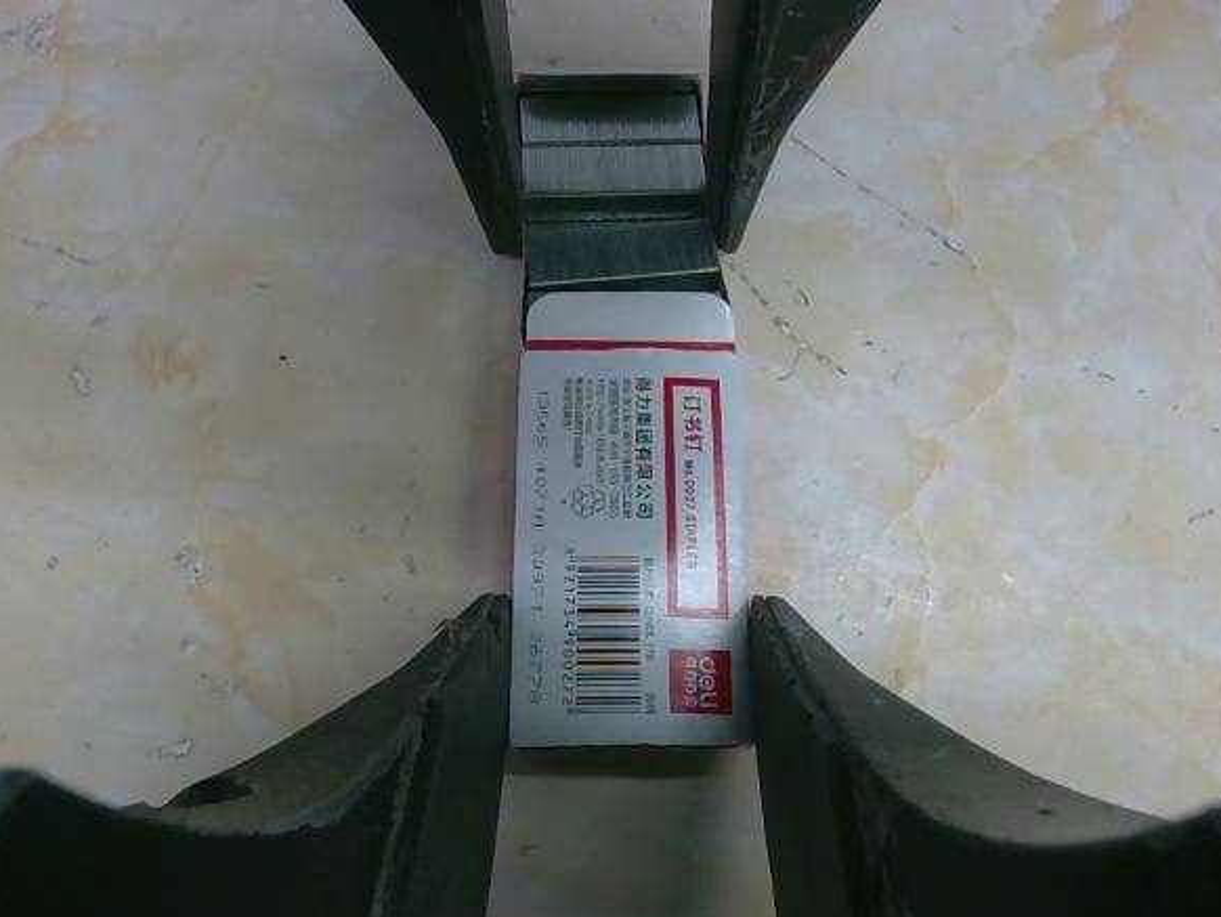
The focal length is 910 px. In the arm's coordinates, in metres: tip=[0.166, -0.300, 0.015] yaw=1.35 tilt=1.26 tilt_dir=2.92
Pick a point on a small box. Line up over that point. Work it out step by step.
Small box: at (630, 676)
Spot straight below the gripper: (629, 621)
Offset right in the picture ~ 0.000 m
Offset up in the picture ~ -0.010 m
Picture right, in the arm's axes = (cos(yaw), sin(yaw)) = (cos(1.35), sin(1.35)) = (0.219, 0.976)
Picture up, in the arm's axes = (-sin(yaw), cos(yaw)) = (-0.976, 0.219)
Move = offset right * picture right + offset up * picture up = 0.000 * (0.219, 0.976) + (-0.010) * (-0.976, 0.219) = (0.010, -0.002) m
Target = tip + move = (0.166, -0.300) + (0.010, -0.002) = (0.176, -0.302) m
Distance to move = sqrt(0.010**2 + (-0.002)**2) = 0.010 m
Already lined up (within 0.02 m)? 0.010 < 0.02, so yes
